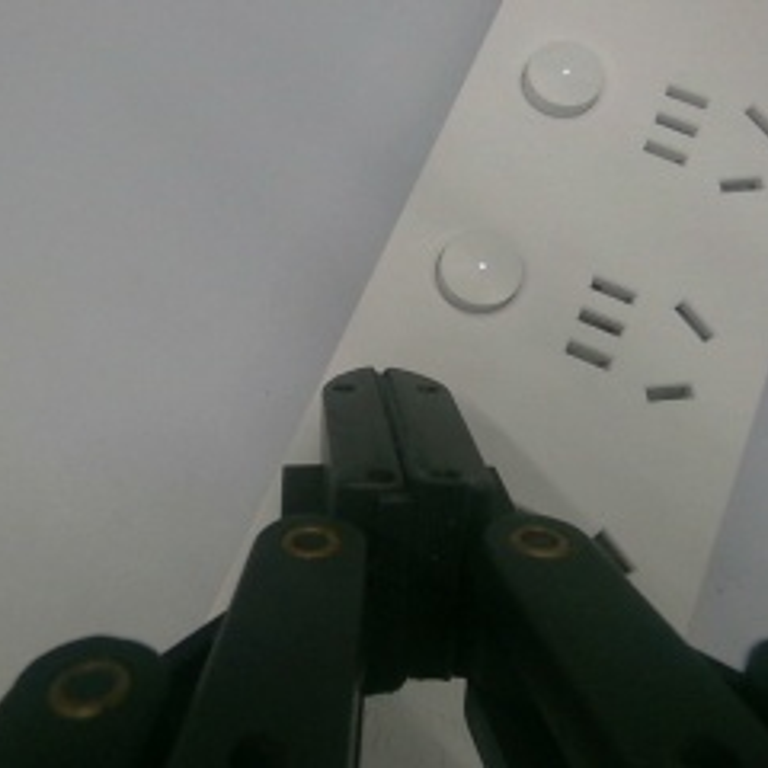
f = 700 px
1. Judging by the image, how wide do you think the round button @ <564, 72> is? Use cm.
roughly 1.4 centimetres
